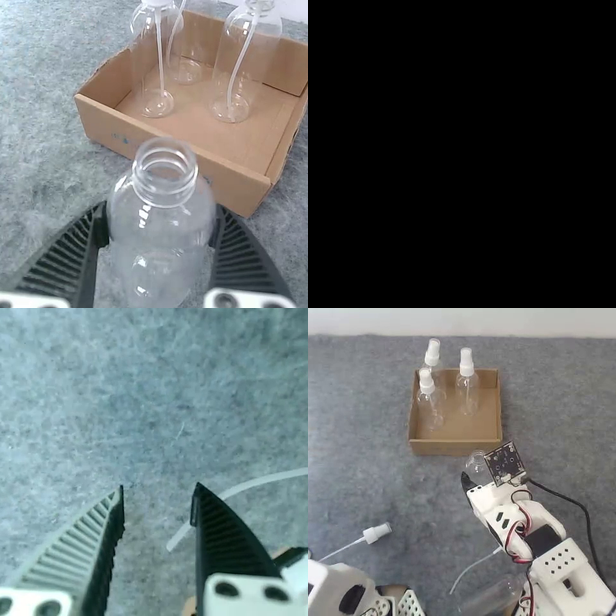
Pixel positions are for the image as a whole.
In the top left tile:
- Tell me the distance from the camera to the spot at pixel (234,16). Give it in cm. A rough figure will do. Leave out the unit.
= 22
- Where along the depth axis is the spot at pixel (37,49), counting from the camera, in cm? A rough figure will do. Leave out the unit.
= 35
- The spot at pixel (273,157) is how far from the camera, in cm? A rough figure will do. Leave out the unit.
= 26
